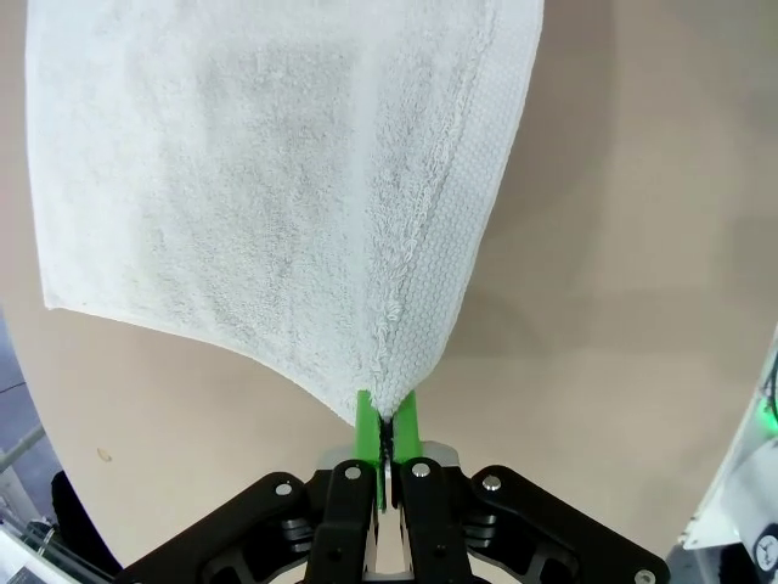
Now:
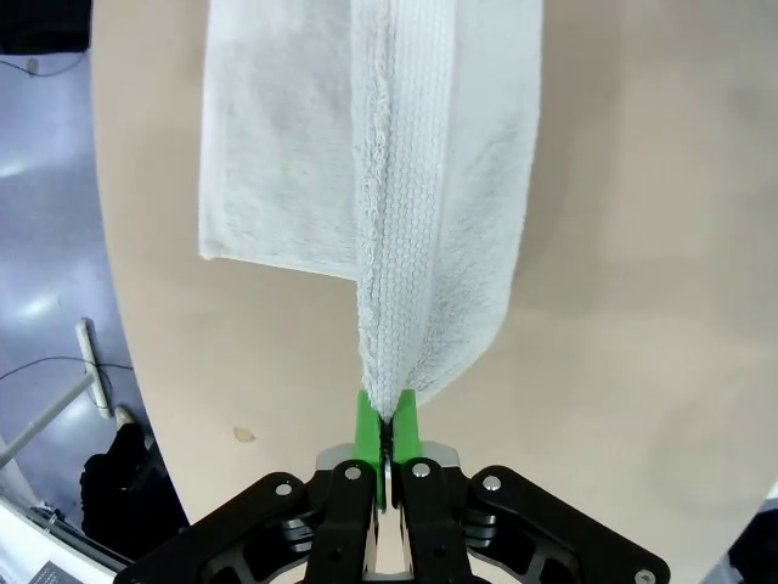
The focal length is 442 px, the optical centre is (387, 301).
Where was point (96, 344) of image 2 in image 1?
hidden
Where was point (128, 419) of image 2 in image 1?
hidden
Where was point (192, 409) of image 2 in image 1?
[68, 430]
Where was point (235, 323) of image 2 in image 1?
[73, 359]
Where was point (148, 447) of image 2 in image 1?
hidden
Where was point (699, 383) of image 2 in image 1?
[501, 446]
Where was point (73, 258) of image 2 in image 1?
hidden
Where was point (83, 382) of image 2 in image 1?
hidden
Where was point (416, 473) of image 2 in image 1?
on the gripper
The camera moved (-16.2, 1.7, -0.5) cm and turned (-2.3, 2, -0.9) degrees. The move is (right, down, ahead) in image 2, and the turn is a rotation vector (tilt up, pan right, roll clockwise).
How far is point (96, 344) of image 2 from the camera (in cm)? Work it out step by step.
Match in image 1: hidden, so can't triangulate
Depth by eye ≈ 157.6 cm
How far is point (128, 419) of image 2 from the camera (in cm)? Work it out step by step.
Match in image 1: hidden, so can't triangulate
Depth by eye ≈ 167.8 cm
